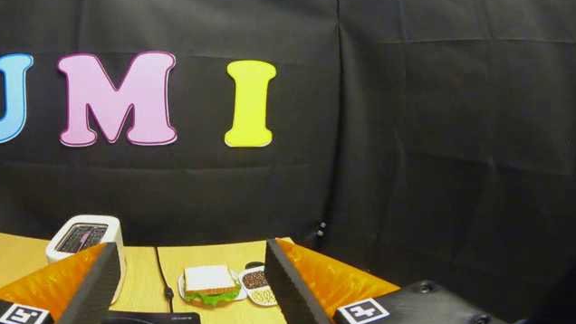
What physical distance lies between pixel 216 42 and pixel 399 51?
0.58 m

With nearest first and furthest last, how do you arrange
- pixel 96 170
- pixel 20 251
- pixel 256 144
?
1. pixel 20 251
2. pixel 96 170
3. pixel 256 144

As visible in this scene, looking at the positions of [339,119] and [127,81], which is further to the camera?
[339,119]

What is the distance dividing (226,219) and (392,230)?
0.57 metres

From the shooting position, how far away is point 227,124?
2.949 feet

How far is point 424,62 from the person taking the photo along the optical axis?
753mm

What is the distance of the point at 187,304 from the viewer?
52.2 cm

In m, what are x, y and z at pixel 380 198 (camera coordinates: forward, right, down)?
(0.949, 0.318, 0.144)

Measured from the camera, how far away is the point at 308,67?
0.97m

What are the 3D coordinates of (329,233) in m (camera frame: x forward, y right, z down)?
(1.147, 0.180, 0.321)

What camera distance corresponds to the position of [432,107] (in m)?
0.76

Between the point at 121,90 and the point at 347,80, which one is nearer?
the point at 121,90

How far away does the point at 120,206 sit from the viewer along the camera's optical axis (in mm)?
819

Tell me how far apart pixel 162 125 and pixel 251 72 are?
0.34 metres

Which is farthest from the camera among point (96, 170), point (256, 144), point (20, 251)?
point (256, 144)

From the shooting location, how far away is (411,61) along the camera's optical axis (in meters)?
0.79

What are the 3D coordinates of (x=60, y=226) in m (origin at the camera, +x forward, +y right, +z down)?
(0.745, -0.728, 0.290)

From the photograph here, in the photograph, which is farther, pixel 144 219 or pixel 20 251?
pixel 144 219

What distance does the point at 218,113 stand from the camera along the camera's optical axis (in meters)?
0.88

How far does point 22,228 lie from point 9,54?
69.1 cm

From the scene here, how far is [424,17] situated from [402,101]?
0.967 feet

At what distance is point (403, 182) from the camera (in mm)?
875

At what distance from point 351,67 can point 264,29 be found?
13.53 inches
